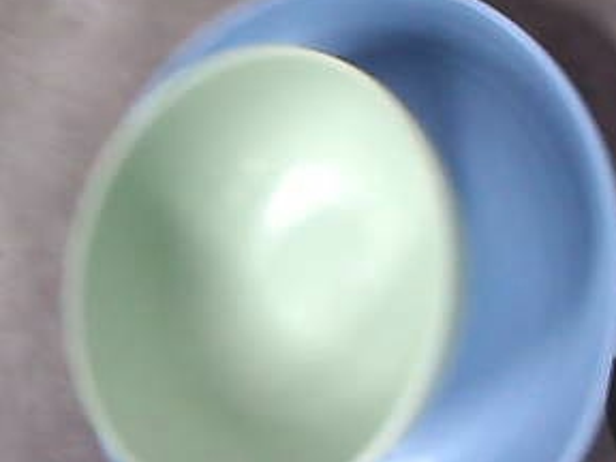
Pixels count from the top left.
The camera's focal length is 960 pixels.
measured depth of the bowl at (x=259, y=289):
13.5 in
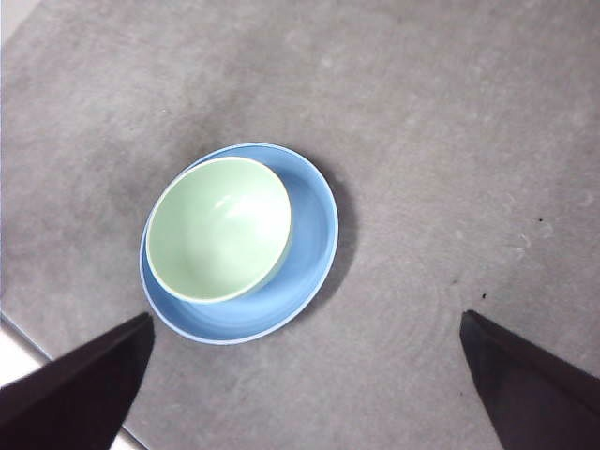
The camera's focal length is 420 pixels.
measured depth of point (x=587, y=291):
12.9 in
